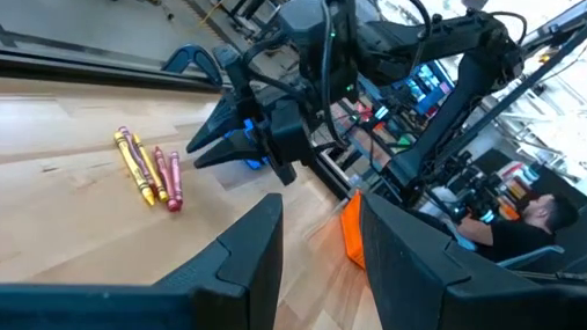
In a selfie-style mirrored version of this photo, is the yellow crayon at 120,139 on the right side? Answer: yes
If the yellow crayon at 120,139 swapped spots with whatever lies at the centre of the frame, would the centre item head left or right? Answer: left
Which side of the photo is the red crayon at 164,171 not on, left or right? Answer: right
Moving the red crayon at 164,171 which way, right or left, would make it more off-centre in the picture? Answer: left
